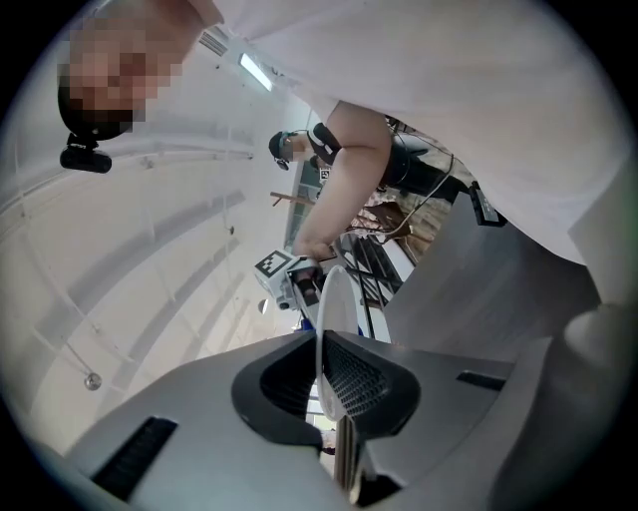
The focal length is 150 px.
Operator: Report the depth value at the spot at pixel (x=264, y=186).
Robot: 389.2 cm
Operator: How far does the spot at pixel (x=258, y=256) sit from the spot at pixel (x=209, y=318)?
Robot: 262.5 cm
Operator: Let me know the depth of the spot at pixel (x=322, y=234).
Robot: 29.3 cm
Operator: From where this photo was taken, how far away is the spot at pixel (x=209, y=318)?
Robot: 372.4 cm
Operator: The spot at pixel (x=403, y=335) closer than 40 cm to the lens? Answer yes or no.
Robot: No
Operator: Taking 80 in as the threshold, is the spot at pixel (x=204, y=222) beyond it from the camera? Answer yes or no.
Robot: Yes
